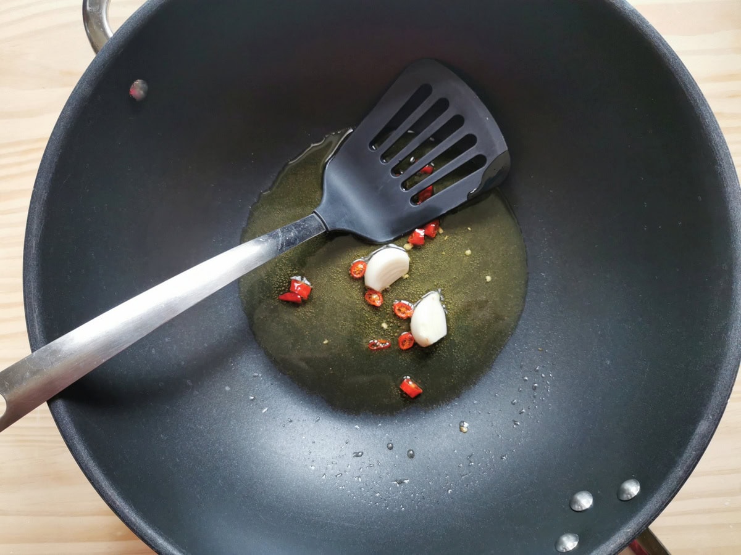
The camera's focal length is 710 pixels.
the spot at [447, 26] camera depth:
0.345m
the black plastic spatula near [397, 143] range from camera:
0.376m
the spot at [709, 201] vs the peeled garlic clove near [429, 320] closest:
the spot at [709, 201]
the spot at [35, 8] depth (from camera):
0.353m
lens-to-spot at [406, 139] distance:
0.375m
